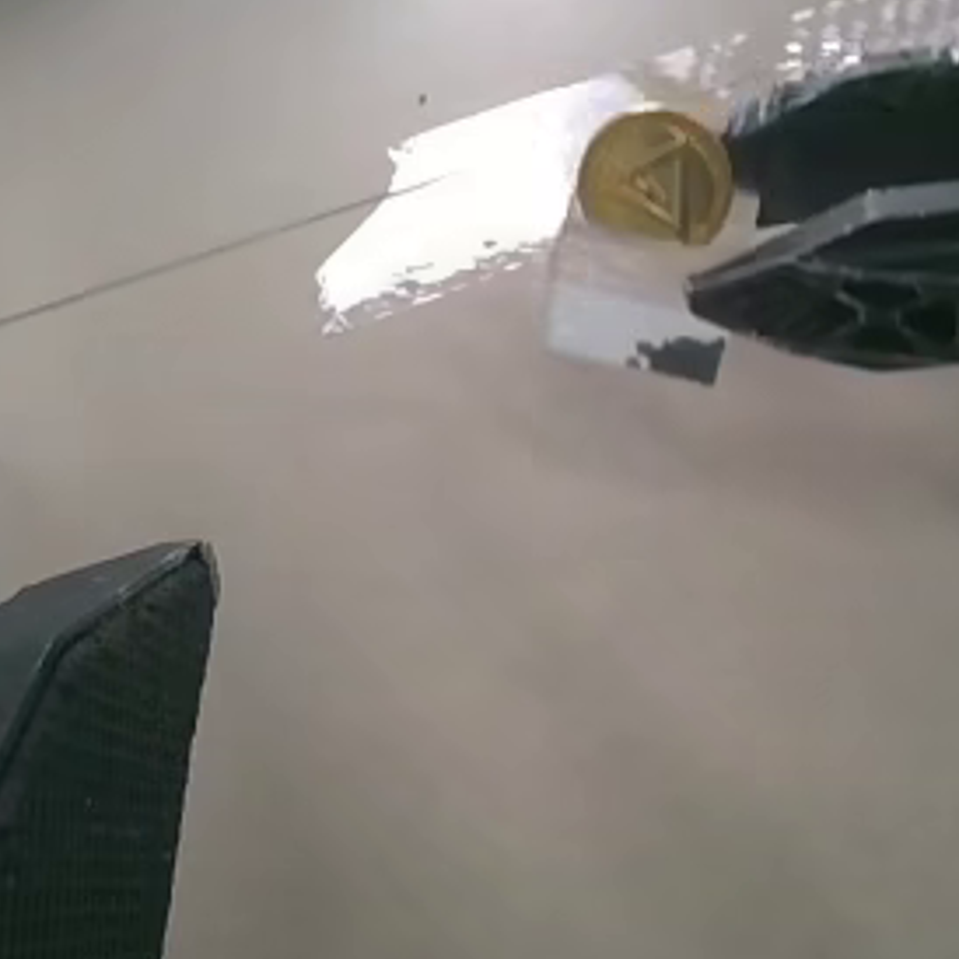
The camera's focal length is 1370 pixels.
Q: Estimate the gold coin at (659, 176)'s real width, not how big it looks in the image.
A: Around 25 mm across.
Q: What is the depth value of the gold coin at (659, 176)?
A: It's about 224 mm away.
